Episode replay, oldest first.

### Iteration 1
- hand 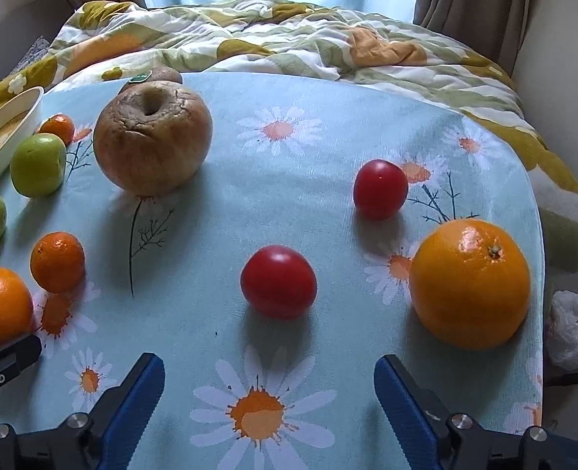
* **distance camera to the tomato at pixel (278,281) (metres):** 0.12
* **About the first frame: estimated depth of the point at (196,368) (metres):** 0.12
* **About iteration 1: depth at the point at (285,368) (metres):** 0.12

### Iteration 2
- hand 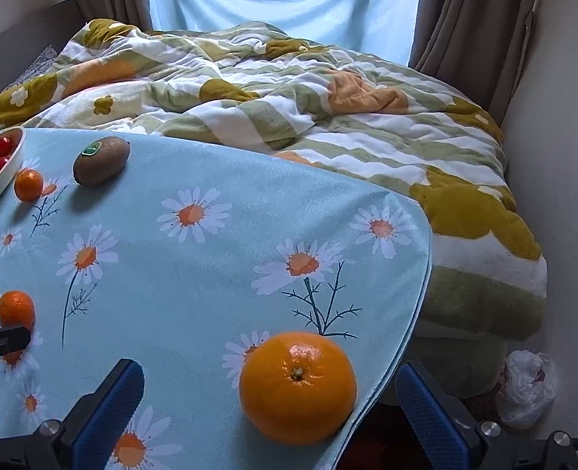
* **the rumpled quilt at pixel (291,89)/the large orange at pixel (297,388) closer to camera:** large orange
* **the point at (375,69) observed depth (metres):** 0.91
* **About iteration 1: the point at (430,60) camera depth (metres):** 0.65
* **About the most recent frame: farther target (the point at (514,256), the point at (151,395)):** point at (514,256)
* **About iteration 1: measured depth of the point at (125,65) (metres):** 0.63
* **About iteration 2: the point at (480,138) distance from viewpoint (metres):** 0.65
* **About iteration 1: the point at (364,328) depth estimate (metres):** 0.13
